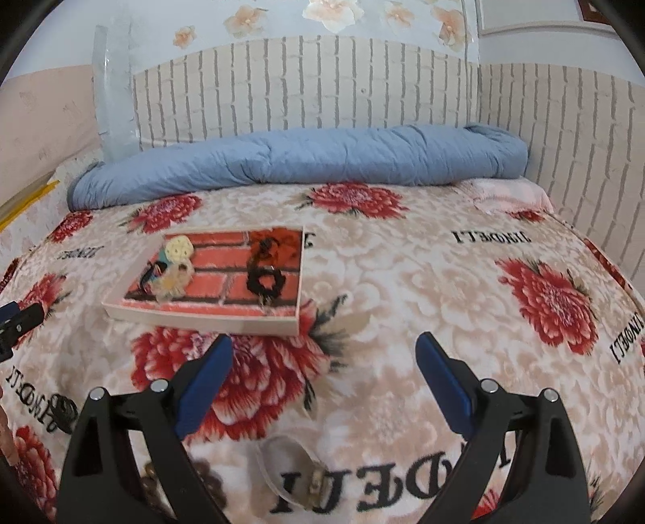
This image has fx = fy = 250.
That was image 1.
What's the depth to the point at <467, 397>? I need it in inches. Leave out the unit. 2.5
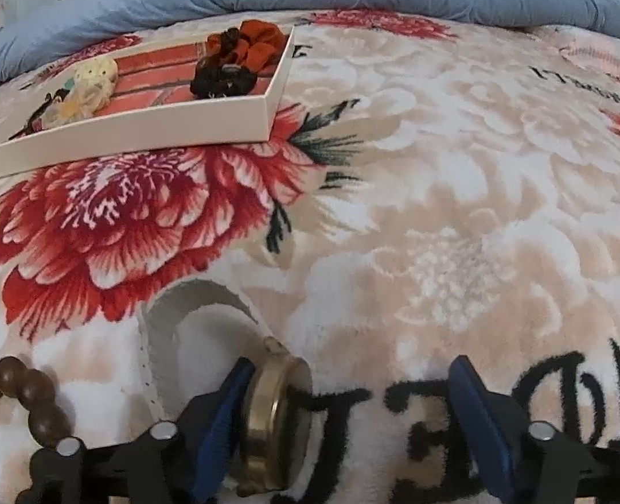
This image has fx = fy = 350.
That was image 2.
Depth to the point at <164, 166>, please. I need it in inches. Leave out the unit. 8.8
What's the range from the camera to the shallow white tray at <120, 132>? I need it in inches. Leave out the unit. 8.8
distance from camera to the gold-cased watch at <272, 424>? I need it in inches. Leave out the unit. 3.1
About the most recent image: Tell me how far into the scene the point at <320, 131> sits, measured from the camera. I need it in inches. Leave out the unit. 9.8
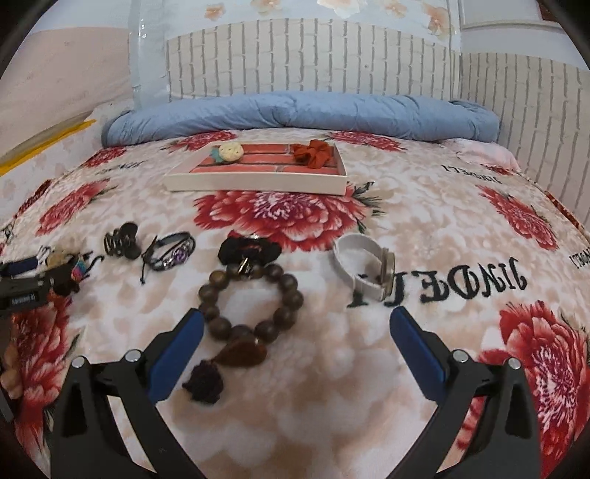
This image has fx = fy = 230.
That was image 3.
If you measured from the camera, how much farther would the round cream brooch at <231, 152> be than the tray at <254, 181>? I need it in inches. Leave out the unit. 4.2
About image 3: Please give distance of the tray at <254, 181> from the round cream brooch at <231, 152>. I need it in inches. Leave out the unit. 6.6
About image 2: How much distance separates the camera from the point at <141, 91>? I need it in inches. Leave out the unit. 12.9
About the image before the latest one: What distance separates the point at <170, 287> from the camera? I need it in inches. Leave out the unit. 4.9
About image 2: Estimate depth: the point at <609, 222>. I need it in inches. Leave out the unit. 6.7
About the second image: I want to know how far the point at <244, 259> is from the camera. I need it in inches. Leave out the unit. 6.6
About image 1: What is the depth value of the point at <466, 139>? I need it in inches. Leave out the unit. 28.1
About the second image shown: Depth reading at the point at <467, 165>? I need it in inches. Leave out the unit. 8.2
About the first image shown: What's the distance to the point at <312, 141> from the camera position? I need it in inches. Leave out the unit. 30.8
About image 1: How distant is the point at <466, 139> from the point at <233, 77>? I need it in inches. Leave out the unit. 41.1
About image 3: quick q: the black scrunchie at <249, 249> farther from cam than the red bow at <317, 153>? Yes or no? no
